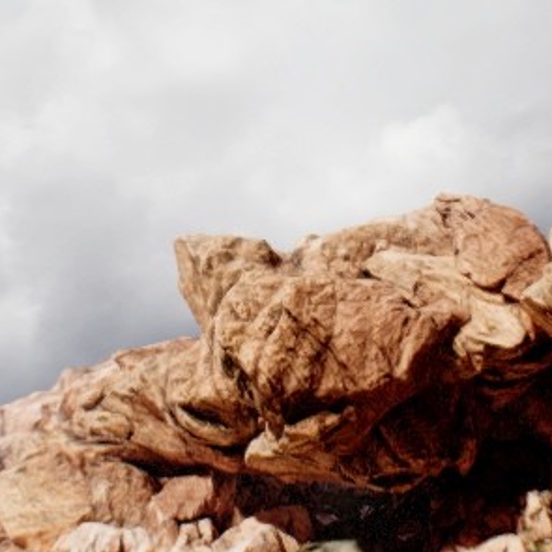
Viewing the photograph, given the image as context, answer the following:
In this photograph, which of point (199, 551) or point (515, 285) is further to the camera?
point (199, 551)

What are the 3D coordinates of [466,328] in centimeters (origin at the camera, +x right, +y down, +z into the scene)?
(2073, 489, 6639)

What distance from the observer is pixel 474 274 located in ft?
226

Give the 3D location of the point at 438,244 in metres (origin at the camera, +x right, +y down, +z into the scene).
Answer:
(21.86, -4.91, 79.81)

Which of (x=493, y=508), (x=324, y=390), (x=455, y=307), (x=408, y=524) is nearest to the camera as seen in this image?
(x=324, y=390)

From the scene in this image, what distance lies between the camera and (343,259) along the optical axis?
246 ft

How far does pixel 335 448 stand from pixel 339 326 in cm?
1381

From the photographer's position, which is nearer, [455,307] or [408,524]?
[455,307]

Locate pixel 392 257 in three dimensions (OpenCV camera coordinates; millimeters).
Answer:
(14212, -2937, 73023)

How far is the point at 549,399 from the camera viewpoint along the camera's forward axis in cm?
7746

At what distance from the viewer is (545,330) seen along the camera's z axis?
64151 millimetres

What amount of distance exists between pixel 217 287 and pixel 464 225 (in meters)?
31.6

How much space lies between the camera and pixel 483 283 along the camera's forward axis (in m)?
67.8

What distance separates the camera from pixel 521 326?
6640 cm

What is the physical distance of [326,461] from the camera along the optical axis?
2965 inches

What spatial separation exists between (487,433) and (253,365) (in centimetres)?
3666

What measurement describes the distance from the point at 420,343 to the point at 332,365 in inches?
351

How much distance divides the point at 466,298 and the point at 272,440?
30.7 meters

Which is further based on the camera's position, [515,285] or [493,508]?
[493,508]

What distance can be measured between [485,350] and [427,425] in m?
10.2

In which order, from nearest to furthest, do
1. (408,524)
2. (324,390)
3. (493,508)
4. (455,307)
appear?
(324,390)
(455,307)
(493,508)
(408,524)

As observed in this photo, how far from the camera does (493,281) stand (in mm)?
67416

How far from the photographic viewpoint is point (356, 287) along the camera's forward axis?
6447cm
